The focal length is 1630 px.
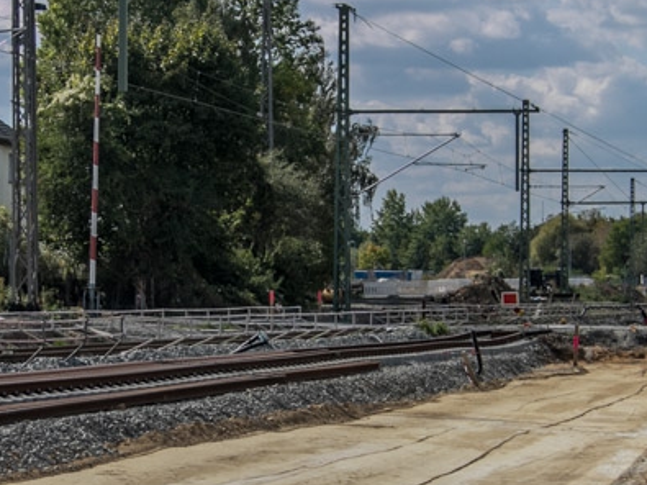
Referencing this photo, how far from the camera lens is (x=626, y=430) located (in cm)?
2719

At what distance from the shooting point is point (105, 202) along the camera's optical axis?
61999mm

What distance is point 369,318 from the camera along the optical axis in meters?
55.4

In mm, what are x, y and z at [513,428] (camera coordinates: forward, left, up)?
(26491, -3060, -3008)

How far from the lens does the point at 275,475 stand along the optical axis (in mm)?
18614

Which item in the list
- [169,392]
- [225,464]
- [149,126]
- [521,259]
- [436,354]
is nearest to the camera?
[225,464]

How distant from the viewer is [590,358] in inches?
1908

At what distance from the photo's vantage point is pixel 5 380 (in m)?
25.0

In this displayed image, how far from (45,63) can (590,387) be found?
131ft

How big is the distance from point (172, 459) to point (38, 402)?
3.45m

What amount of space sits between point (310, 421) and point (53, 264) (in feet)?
119

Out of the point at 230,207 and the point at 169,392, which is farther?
the point at 230,207

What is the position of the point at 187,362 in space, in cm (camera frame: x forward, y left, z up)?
(3095, 259, -230)

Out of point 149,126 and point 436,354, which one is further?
point 149,126

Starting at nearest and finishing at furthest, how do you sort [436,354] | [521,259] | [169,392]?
[169,392] < [436,354] < [521,259]

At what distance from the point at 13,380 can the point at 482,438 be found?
7.30 metres

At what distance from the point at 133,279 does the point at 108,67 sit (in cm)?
896

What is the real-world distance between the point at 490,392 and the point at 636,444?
10.1 meters

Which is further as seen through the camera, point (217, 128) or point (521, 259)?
point (521, 259)

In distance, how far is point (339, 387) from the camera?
96.0ft

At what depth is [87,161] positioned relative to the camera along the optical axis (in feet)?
204

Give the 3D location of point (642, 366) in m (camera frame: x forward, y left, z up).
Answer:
(45.48, -8.76, -3.42)

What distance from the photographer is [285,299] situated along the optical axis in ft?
245
